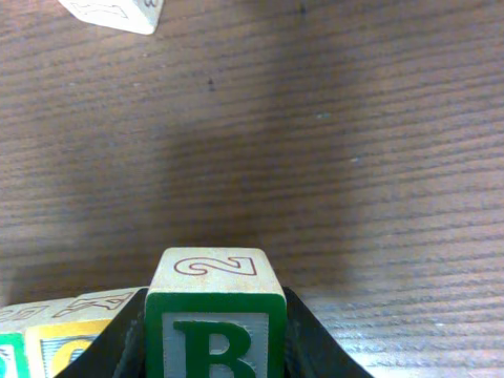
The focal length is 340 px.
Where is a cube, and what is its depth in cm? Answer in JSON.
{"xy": [215, 320], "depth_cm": 7.1}
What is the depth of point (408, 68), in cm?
10.8
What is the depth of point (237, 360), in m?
0.072
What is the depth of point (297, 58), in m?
0.112
